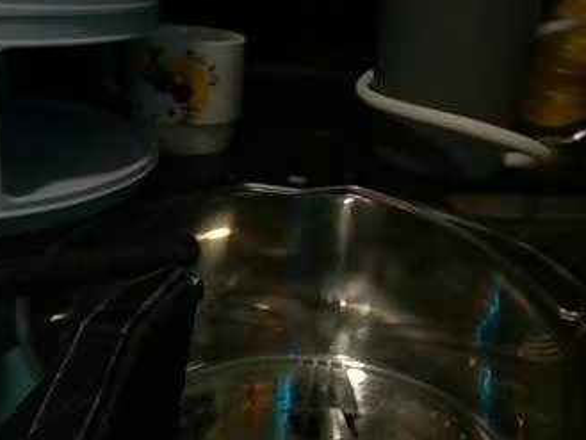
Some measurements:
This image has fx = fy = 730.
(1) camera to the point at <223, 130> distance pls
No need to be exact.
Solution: 53 centimeters from the camera.
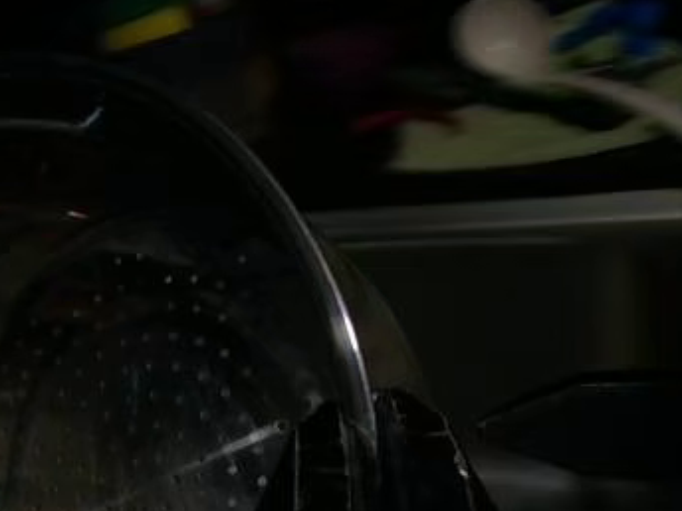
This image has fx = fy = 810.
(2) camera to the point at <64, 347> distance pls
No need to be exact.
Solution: 19 centimeters from the camera.
